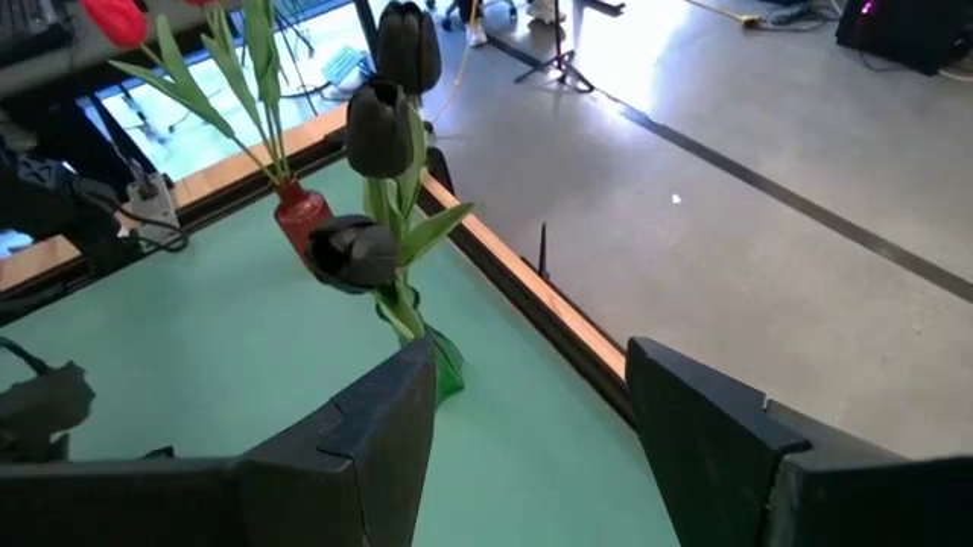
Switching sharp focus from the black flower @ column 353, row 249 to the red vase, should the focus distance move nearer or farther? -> farther
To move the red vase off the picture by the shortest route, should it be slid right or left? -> left
